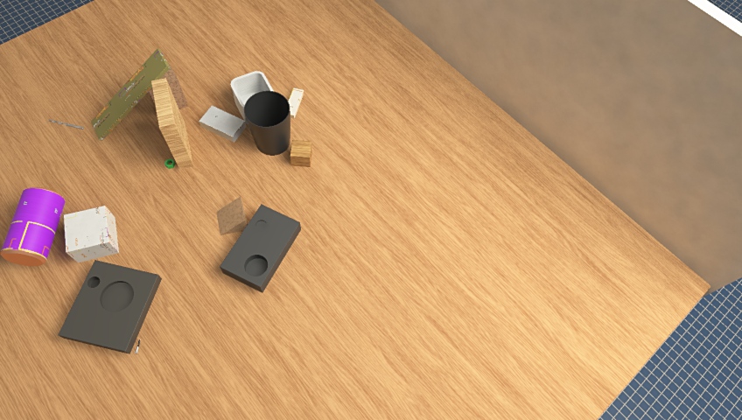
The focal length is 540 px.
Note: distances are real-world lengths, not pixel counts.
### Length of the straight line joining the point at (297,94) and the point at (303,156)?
169 millimetres

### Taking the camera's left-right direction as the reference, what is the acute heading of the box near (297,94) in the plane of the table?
77 deg

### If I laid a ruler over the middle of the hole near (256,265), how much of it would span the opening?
40 millimetres

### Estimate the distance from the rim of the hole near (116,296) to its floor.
8 millimetres

